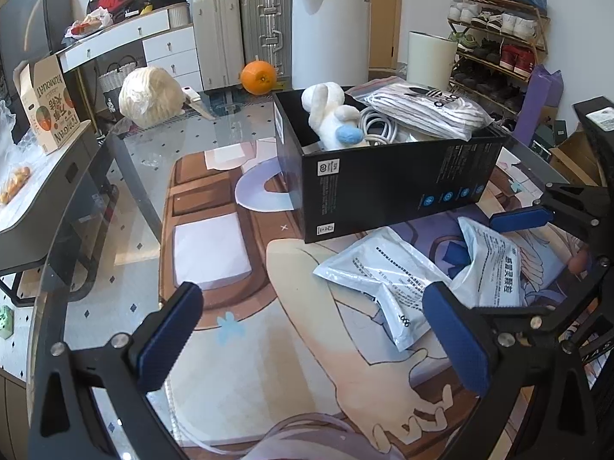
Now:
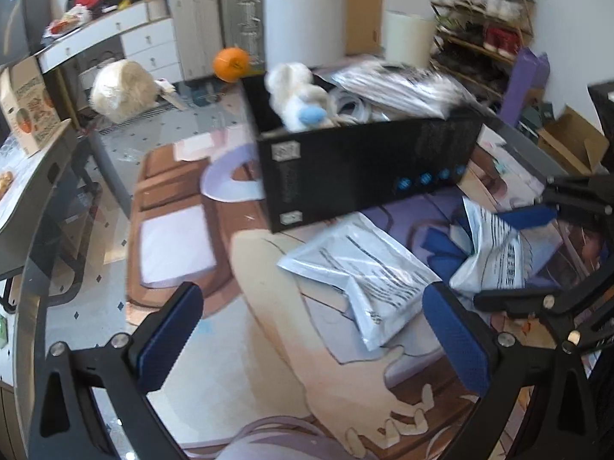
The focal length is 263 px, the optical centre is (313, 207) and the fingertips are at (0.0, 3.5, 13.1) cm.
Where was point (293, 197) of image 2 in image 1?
[330, 210]
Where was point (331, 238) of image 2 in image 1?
[362, 249]
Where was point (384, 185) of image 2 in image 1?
[410, 202]
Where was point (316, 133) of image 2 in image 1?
[353, 151]
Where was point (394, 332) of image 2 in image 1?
[420, 335]
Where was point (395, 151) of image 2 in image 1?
[421, 170]
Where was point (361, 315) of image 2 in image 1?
[392, 319]
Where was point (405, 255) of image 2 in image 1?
[428, 266]
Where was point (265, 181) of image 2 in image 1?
[304, 195]
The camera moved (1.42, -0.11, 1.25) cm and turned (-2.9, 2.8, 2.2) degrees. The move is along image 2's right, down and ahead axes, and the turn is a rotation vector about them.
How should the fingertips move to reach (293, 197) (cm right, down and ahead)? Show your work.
In image 1: (330, 210)
Lens distortion: small
With the camera's turn undone = (330, 210) rotated by (2.9, -2.8, -2.2) degrees = (317, 196)
Parallax in x = 317 - 293 = 24 px
Pixels from centre = 317 - 313 = 4 px
Depth = (focal length * move right - pixels from centre * move ahead) / parallax = (263 * 1.42 - 4 * 1.25) / 24 = (373.46 - 5) / 24 = 368.46 / 24 = 15.4 cm
Right of the camera = (x - centre x) * depth / focal length = (293 - 313) * 15.4 / 263 = -1.2 cm
Down from the camera = (y - centre y) * depth / focal length = (197 - 207) * 15.4 / 263 = -0.6 cm
Offset = (right, down, depth) - fingertips = (-1.2, -0.6, 15.4) - (0.0, 3.5, 13.1) = (-1.2, -4.1, 2.3) cm
Between the fingers? no
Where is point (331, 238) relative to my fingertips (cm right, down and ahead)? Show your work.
In image 1: (362, 249)
Lens distortion: too large to triangulate
Depth by eye ≈ 16.6 cm
Right of the camera = (x - centre x) * depth / focal length = (331 - 313) * 16.6 / 263 = 1.1 cm
Down from the camera = (y - centre y) * depth / focal length = (238 - 207) * 16.6 / 263 = 2.0 cm
Offset = (right, down, depth) - fingertips = (1.1, 2.0, 16.6) - (0.0, 3.5, 13.1) = (1.1, -1.5, 3.5) cm
Between the fingers? no
